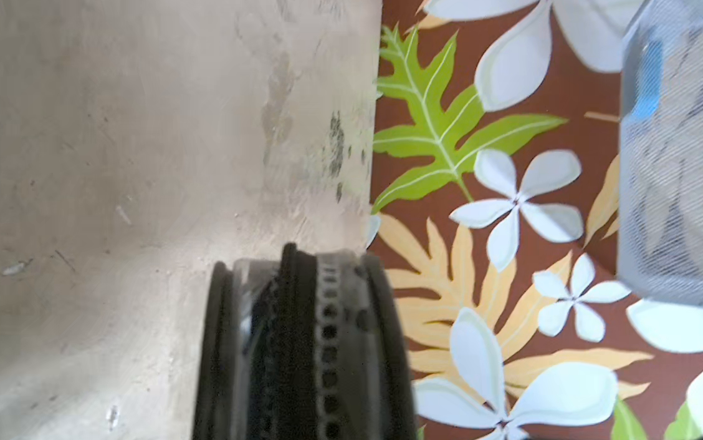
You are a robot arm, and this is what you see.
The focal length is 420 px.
I need to know which of point 93,207 and point 410,182 is farther from the camera.
point 410,182

what depth is point 543,141 at
(in centimeters)
57.0

Which is at a greater distance from the camera, point 81,24 or point 563,330?
point 563,330

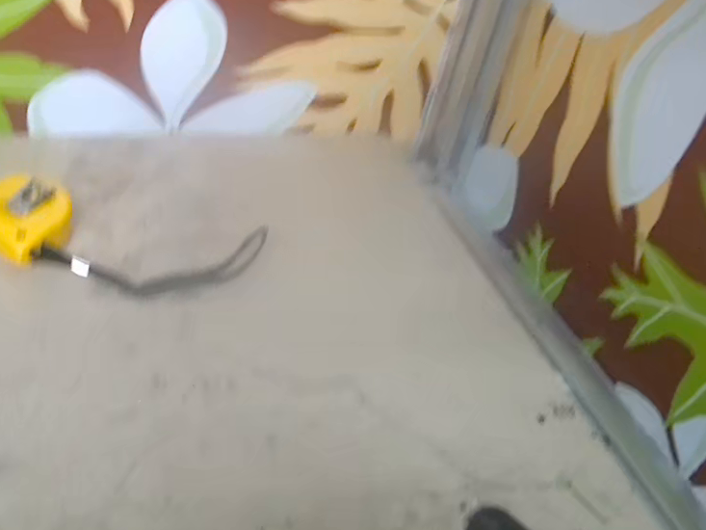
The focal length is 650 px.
I need to know which of point 296,354 and point 606,60 is farther from the camera.
point 606,60

what depth is point 701,315 at
(in centimeters)
41.1

Which is at a greater distance from the camera, point 596,56 or point 48,415?
point 596,56

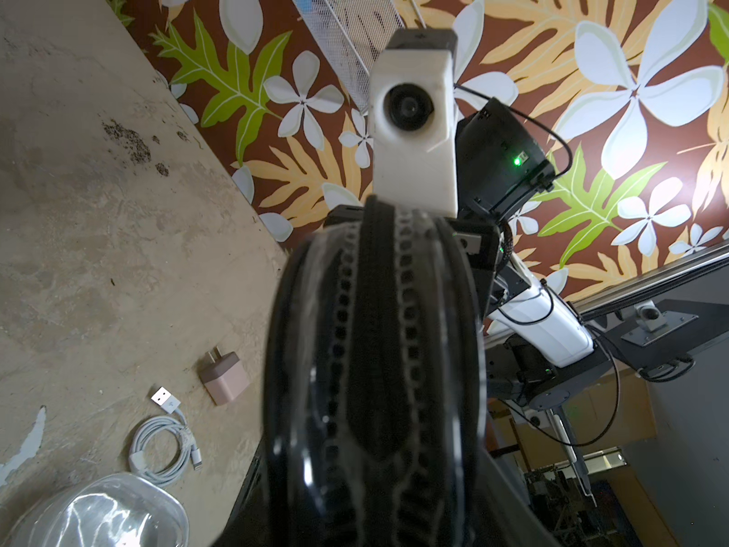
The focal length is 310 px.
I need to know which of point 39,71 and point 697,332 is farther from the camera.
point 697,332

what depth is point 172,422 at
(in centimeters)
32.2

Which is at a greater distance from the camera, point 284,84 or point 626,325?
point 626,325

